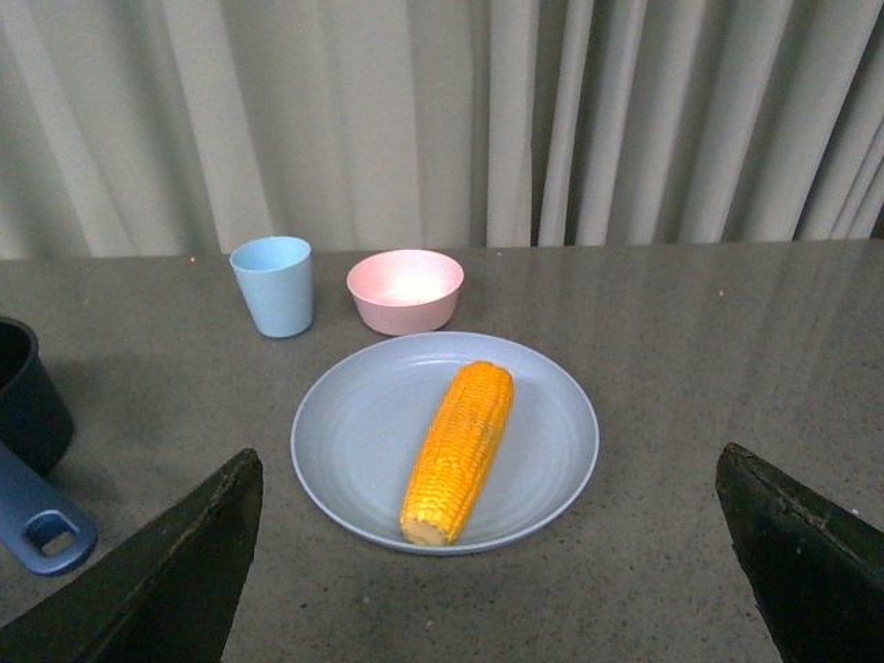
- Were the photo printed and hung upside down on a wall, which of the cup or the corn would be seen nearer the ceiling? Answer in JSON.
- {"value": "the corn"}
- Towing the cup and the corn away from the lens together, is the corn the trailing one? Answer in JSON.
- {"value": "yes"}
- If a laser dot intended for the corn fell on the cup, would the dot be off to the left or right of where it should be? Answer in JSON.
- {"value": "left"}
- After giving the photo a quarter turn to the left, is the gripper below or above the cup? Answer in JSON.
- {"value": "above"}
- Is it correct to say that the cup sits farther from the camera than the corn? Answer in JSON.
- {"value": "yes"}
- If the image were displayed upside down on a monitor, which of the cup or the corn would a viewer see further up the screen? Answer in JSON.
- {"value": "the corn"}
